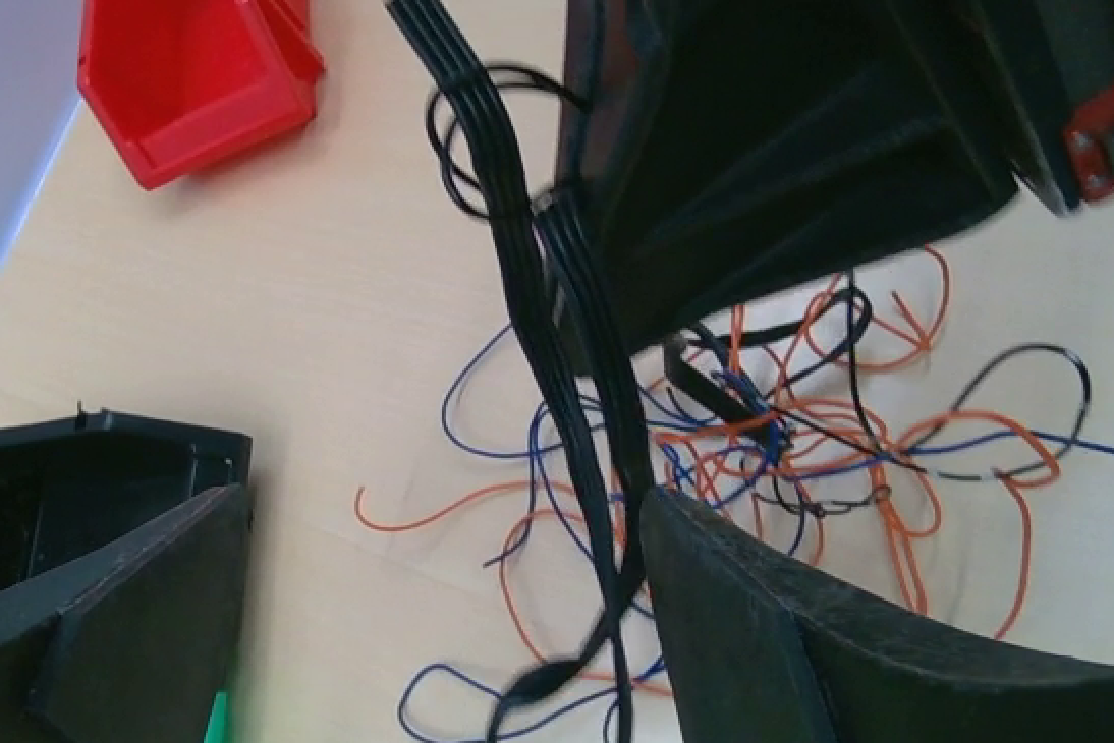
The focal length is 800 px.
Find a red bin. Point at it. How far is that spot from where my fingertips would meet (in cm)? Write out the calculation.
Where the fingertips would meet: pixel (442, 501), depth: about 14.9 cm
Red bin: pixel (198, 58), depth: about 53.6 cm
Forward = object depth - fingertip depth = 53.6 - 14.9 = 38.7 cm
Right of the fingertips: about -18.1 cm
Down from the fingertips: about -25.8 cm
Total distance = sqrt(forward^2 + right^2 + down^2) = sqrt(38.7^2 + (-18.1)^2 + (-25.8)^2) = 49.9 cm
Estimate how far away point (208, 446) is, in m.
0.380
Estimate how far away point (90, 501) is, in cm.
45.5
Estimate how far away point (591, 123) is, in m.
0.120
